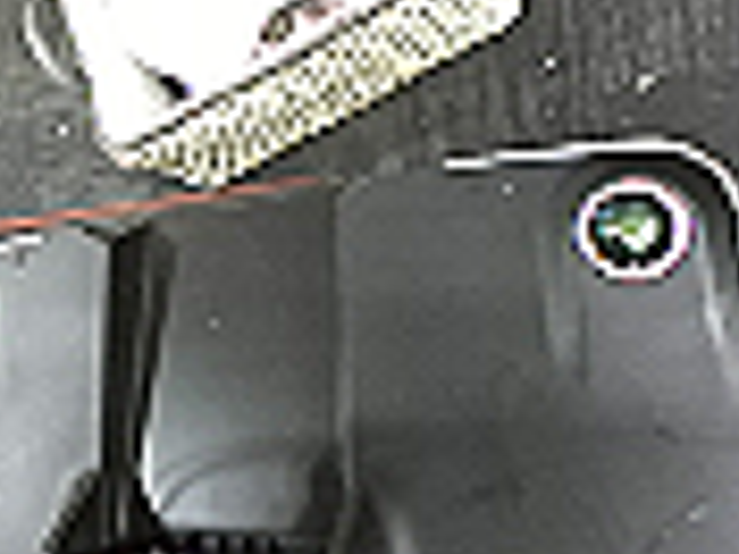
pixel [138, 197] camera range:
0.851 m
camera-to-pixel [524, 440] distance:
0.424 m
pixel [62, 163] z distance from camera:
0.890 m
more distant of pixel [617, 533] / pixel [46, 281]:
pixel [46, 281]
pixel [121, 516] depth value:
0.521 m
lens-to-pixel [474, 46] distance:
0.733 m
